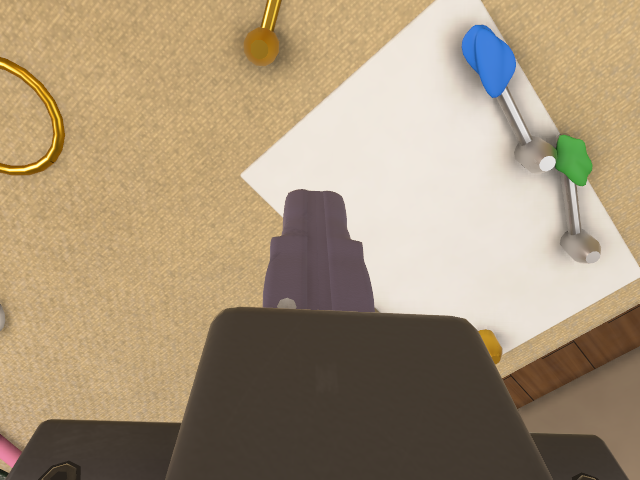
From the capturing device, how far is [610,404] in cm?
131.8

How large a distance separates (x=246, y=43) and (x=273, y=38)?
0.050 ft

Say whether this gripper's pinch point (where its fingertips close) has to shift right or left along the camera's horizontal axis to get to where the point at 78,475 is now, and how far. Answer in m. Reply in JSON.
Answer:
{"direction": "left", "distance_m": 0.027}

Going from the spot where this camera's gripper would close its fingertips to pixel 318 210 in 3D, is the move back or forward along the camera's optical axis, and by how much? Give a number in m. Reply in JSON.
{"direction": "back", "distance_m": 0.020}

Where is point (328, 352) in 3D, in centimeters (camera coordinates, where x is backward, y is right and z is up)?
(-4.5, 0.1, -1.2)

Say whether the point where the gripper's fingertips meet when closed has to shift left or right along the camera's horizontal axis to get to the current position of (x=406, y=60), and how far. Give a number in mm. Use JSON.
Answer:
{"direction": "right", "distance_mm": 55}

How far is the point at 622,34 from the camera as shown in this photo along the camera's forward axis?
0.261 meters

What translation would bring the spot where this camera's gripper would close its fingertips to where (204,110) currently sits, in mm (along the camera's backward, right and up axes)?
(-109, -71, 71)

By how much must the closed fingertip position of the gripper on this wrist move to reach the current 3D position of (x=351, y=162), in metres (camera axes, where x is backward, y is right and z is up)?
(-0.126, 0.024, 0.041)

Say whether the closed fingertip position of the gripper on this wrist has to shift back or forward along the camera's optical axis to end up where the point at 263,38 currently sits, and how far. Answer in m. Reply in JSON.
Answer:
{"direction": "forward", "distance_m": 0.071}

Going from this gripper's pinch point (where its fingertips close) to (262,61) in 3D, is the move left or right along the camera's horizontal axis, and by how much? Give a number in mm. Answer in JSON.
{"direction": "left", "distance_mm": 30}

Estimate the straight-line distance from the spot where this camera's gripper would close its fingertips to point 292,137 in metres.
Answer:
0.130

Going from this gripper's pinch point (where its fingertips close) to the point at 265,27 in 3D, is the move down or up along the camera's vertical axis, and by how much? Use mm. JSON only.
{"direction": "up", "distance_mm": 111}

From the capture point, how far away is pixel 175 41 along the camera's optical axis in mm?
257

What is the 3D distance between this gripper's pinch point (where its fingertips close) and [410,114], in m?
0.144

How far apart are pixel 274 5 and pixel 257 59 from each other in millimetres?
33

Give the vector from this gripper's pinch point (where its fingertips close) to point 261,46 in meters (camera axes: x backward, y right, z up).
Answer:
(-0.072, -0.030, 0.095)

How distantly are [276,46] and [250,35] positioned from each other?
0.015 metres

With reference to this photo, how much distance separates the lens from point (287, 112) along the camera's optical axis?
0.279 m

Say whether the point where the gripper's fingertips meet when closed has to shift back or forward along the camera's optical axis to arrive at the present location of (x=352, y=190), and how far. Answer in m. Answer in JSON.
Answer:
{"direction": "forward", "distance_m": 0.136}
